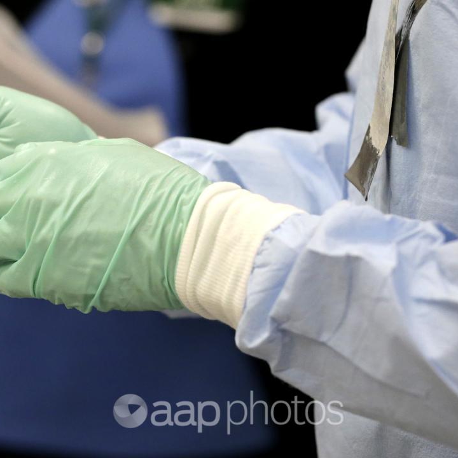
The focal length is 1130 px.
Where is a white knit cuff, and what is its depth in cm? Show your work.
Location: (223, 249)
Edge pixels: (199, 313), (246, 191)
Size in pixels = sqrt((246 - 199)**2 + (313 - 191)**2) = 131 px
Physical size ~ 8.2 cm
Distance from the camera = focal length * physical size / size in pixels = 1130 * 8.2 / 131 = 70.7 cm
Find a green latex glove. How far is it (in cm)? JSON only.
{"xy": [73, 224], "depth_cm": 74.3}
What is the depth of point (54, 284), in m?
0.752
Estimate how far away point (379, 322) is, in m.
0.654
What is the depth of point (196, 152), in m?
0.867
